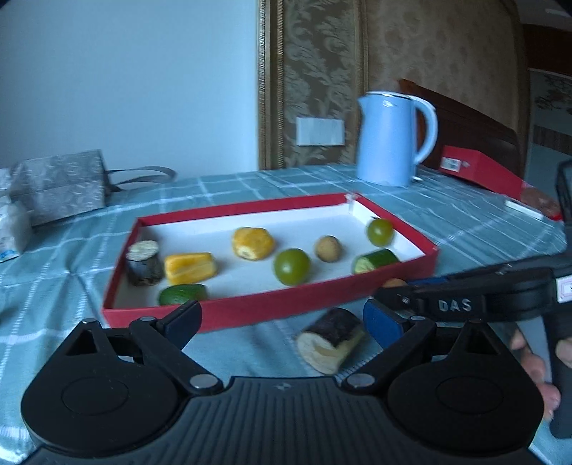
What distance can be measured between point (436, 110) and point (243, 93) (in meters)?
0.895

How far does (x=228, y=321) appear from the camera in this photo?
190 mm

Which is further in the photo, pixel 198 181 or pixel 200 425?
pixel 198 181

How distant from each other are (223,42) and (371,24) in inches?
24.09

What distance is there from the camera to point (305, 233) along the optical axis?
346 millimetres

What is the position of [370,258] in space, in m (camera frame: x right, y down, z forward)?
(0.078, 0.018, 0.232)

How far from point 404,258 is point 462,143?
4.217 feet

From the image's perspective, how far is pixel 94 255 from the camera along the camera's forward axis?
0.287m

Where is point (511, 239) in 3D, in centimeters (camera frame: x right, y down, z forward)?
(40.9, 0.2, 35.0)

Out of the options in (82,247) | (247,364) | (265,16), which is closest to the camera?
(247,364)

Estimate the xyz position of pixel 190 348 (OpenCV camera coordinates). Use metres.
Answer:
(-0.068, 0.081, 0.178)

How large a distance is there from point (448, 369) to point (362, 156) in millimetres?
644

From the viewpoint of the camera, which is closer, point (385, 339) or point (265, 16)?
point (385, 339)

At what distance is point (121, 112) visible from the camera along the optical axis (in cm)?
58.2

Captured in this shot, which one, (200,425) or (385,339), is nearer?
(200,425)

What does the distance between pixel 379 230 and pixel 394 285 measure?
4.31 inches

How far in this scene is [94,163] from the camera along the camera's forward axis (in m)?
0.401

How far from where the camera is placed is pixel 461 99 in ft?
3.758

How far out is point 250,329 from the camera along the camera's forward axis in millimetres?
197

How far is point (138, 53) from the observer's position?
20.85 inches

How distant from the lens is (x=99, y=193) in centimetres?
42.0

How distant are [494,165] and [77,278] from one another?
1008 mm

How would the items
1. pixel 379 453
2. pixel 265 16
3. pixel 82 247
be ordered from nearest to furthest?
pixel 379 453 < pixel 82 247 < pixel 265 16
